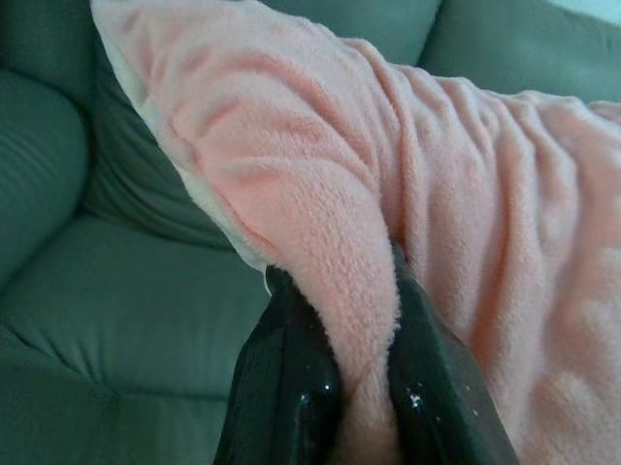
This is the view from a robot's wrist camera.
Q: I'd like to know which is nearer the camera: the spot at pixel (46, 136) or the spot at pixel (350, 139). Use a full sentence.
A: Looking at the spot at pixel (46, 136) and the spot at pixel (350, 139), the camera sits closer to the spot at pixel (350, 139).
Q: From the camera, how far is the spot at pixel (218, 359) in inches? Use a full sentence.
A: Looking through the camera, the spot at pixel (218, 359) is about 20.6 inches away.
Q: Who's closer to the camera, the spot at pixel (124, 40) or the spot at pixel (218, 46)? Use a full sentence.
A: Of the spot at pixel (124, 40) and the spot at pixel (218, 46), the one in front from the camera's view is the spot at pixel (218, 46).
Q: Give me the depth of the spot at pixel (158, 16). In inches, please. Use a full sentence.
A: In camera coordinates, the spot at pixel (158, 16) has a depth of 5.2 inches.
